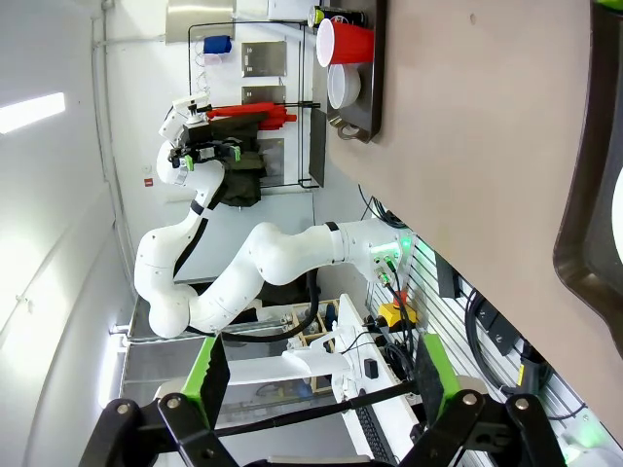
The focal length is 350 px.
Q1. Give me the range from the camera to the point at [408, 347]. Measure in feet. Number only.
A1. 3.0

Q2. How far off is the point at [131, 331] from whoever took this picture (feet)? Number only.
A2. 12.7

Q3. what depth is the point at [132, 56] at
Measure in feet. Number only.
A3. 10.7

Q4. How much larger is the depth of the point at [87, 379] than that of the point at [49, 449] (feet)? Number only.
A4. 3.0

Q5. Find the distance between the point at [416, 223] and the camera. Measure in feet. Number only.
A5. 1.9

